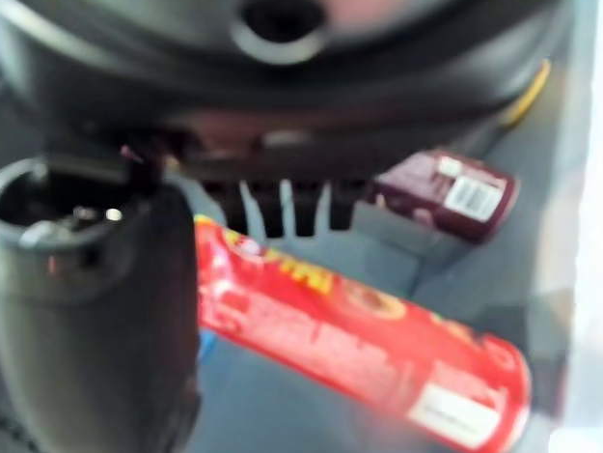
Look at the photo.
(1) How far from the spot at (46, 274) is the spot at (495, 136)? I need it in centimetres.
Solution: 40.5 centimetres
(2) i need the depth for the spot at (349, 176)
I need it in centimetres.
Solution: 7.7 centimetres
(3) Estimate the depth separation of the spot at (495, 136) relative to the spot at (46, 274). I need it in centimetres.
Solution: 27.2 centimetres
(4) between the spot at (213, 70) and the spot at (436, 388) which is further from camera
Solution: The spot at (436, 388)
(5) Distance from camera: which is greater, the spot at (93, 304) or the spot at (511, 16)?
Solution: The spot at (93, 304)
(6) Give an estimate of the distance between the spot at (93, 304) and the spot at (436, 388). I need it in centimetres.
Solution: 16.1 centimetres
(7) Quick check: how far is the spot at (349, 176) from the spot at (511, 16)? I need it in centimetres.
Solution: 4.3 centimetres
